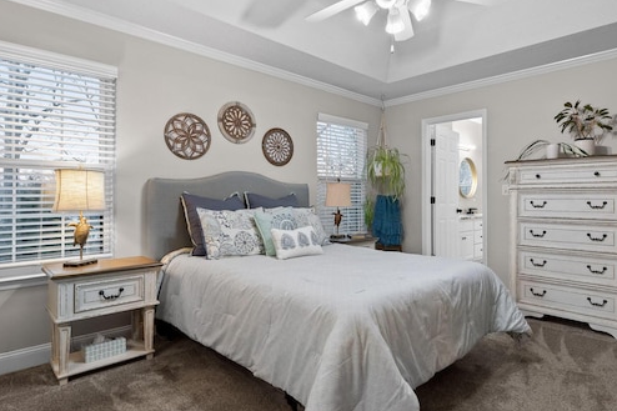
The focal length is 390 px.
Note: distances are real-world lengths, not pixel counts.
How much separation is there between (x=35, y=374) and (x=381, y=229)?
3.59m

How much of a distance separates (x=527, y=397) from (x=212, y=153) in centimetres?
306

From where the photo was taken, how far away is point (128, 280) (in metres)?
2.71

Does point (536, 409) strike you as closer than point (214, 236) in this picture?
Yes

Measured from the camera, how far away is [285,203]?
148 inches

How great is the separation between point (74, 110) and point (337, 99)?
2.80 m

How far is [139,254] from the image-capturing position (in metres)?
3.27

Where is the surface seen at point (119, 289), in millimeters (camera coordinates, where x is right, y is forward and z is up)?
(-1225, 2679, -542)

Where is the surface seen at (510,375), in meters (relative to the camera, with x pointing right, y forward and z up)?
(1.29, 2.41, -1.08)

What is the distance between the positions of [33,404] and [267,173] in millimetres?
2518

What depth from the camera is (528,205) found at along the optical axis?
11.3 ft

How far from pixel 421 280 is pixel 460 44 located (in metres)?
2.64

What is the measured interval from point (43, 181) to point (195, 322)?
1.44 metres

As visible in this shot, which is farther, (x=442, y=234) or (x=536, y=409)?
(x=442, y=234)

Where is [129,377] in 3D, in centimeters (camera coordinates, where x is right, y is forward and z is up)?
(-111, 258, -107)

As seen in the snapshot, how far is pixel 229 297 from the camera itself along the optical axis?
2383 mm

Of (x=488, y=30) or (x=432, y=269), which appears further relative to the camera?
(x=488, y=30)

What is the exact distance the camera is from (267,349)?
203 cm

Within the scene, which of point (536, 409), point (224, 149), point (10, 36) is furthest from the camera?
point (224, 149)

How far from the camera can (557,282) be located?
3.27m

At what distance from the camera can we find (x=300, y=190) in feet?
13.8

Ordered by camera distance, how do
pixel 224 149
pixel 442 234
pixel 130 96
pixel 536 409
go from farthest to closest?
pixel 442 234
pixel 224 149
pixel 130 96
pixel 536 409

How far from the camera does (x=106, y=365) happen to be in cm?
266
